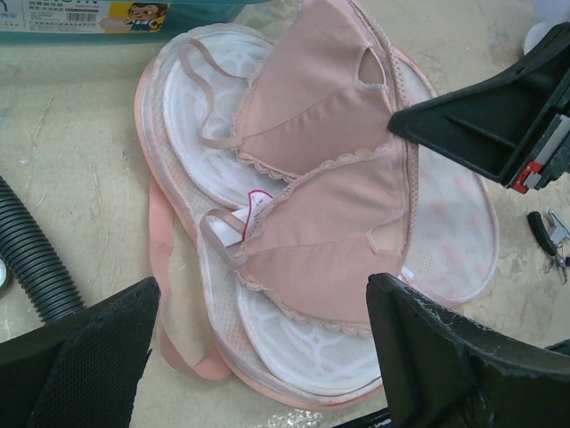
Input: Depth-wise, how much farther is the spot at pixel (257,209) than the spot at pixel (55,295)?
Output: About 2.5 inches
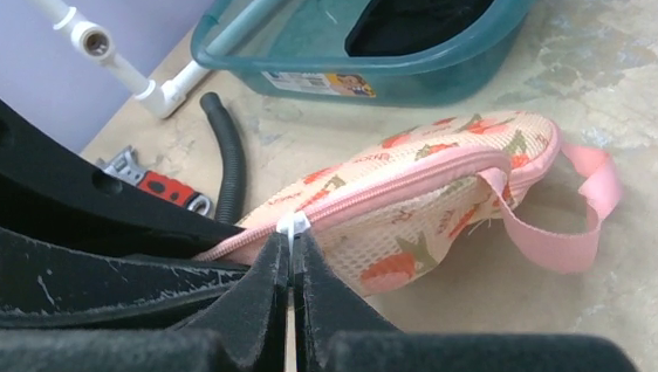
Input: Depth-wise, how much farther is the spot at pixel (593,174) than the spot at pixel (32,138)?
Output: About 8.2 inches
